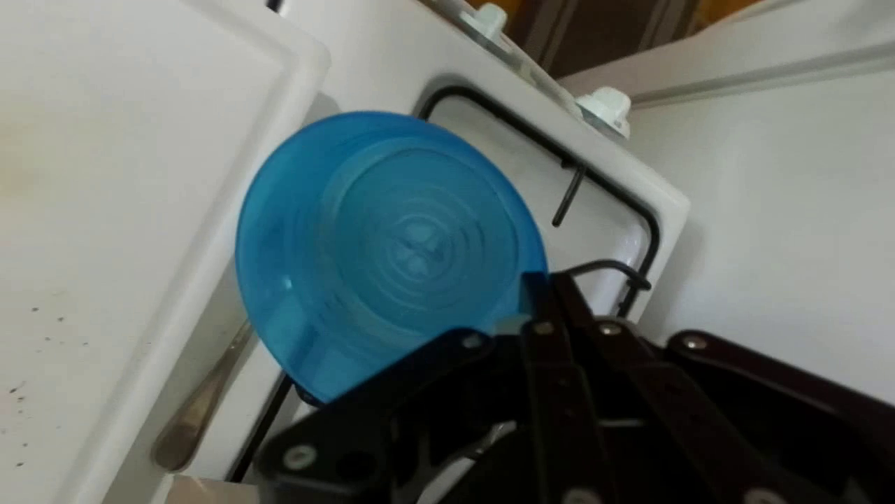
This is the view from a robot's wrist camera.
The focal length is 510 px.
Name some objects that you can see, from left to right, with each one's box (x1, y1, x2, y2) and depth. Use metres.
1. white cutting board: [0, 0, 328, 504], 0.255 m
2. white gas stove: [53, 0, 689, 504], 0.408 m
3. metal spoon: [152, 320, 253, 472], 0.321 m

